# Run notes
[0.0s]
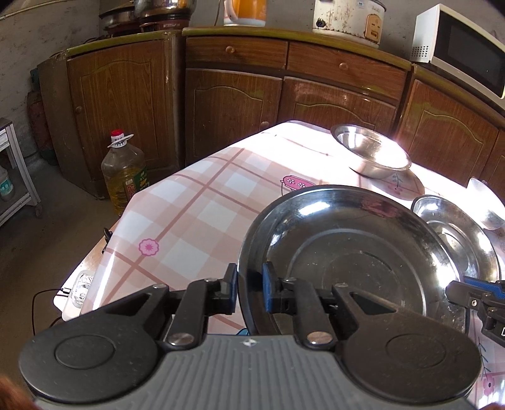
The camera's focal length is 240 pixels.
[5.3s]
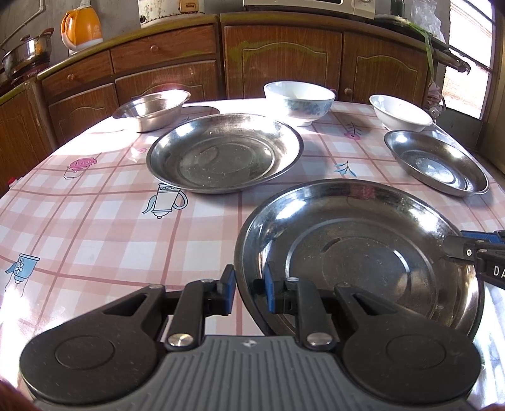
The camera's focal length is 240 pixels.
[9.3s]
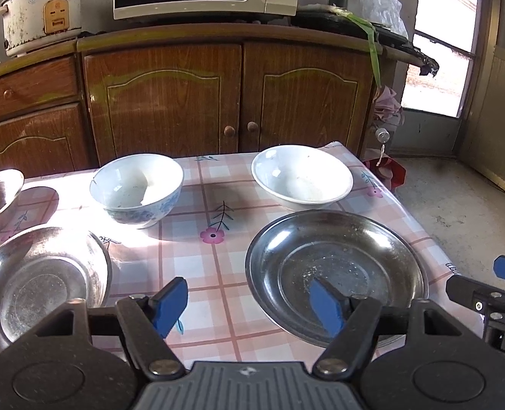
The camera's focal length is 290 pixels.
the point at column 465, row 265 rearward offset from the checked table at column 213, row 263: 59.9 centimeters.
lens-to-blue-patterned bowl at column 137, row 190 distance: 40.2 centimeters.
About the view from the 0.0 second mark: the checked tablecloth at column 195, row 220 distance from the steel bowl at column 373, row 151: 39.0 centimeters.
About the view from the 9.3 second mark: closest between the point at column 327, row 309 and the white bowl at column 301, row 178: The point at column 327, row 309.
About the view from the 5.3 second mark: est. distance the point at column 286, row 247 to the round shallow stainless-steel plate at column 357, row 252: 6.3 centimeters.
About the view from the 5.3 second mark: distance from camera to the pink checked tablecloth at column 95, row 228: 23.8 centimeters.
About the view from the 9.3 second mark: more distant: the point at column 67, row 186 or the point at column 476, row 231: The point at column 476, row 231.
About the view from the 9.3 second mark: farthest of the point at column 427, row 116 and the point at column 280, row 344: The point at column 427, row 116.
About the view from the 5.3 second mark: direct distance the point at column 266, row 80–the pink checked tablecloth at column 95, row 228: 66.0 centimeters.
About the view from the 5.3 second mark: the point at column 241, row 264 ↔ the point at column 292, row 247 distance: 5.9 centimeters.
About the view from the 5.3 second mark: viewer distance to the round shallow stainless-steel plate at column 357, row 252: 18.9 centimeters.
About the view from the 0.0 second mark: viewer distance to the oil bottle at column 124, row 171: 73.7 centimeters.
